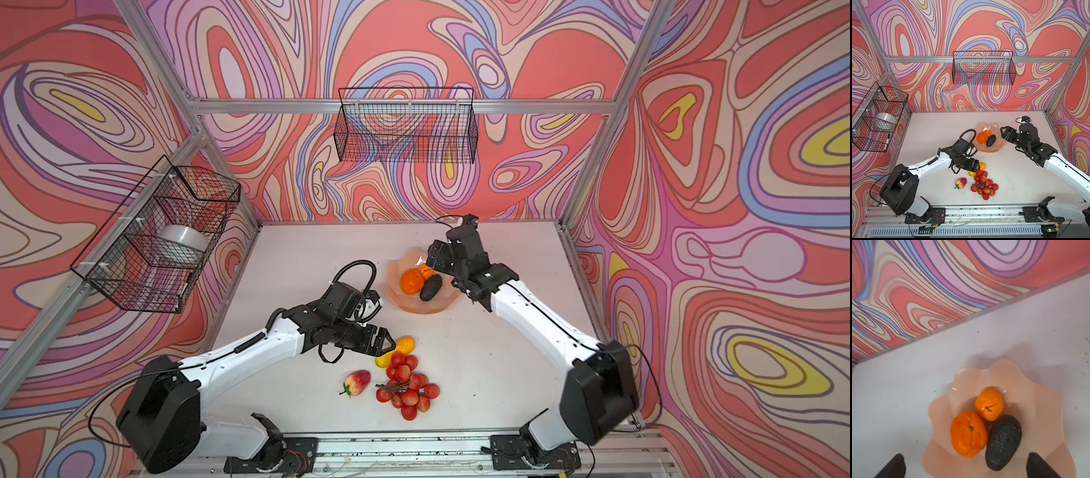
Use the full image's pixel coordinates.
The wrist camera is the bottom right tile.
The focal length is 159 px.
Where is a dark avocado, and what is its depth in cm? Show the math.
Position in the image: (1003, 442)
Edges: (988, 438), (1017, 448)
Size in the image = √((1017 − 988)² + (448 − 438)²) = 31 px
Actual size ≈ 4.8 cm
Depth = focal length × actual size / size in the image = 159 × 4.8 / 31 = 24.6 cm
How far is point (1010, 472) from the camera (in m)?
0.271
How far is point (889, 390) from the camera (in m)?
0.533
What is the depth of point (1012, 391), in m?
0.307
